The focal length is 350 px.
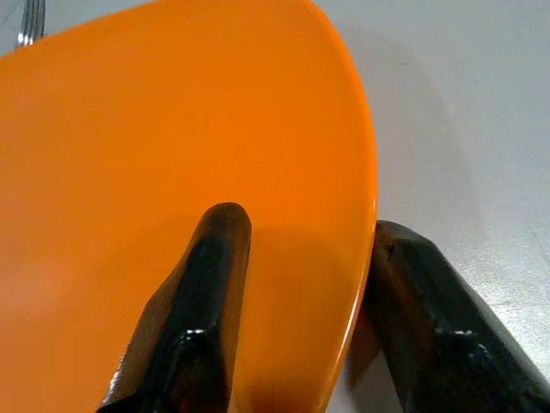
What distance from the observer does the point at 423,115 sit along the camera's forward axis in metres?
0.114

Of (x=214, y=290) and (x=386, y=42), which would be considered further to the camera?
(x=386, y=42)

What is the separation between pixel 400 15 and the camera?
0.449 ft

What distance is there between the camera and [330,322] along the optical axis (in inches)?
3.01

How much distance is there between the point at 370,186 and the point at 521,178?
1.85 inches

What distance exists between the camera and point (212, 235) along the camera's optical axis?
7.6 cm

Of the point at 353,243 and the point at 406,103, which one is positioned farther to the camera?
the point at 406,103

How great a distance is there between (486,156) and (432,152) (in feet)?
0.050

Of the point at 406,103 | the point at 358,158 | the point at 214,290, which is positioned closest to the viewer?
the point at 214,290

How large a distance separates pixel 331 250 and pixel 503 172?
0.058 metres

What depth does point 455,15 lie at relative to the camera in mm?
129

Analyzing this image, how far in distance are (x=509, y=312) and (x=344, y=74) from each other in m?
0.075

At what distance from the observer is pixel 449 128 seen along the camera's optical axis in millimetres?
109

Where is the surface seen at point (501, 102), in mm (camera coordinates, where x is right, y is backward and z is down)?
(73, -109, -32)

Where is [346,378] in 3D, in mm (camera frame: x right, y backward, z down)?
(18, -84, 43)

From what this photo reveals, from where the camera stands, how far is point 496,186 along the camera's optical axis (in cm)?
9.8

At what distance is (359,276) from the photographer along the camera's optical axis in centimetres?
7.8

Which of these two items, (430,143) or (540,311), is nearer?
(540,311)

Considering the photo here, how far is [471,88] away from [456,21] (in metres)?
0.032

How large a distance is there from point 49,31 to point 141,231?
0.585ft

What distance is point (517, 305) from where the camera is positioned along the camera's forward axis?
8.3cm

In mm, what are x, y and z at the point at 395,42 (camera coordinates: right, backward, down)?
(47, -131, -61)

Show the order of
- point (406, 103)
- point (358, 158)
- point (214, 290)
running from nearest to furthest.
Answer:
point (214, 290)
point (358, 158)
point (406, 103)
